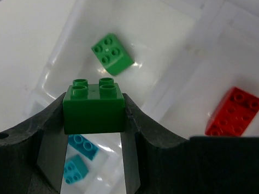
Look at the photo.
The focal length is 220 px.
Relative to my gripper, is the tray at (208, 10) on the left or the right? right
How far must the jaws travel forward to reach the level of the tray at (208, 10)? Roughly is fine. 9 centimeters
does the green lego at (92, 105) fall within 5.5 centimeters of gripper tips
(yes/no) yes
